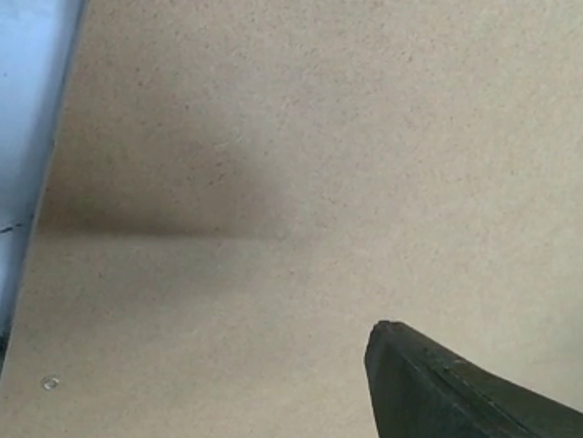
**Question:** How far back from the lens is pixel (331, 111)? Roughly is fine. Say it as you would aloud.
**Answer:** sixteen centimetres

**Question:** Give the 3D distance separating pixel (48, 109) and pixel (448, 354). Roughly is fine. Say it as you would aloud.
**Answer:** nine centimetres

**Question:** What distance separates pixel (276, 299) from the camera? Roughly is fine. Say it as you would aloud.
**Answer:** nineteen centimetres

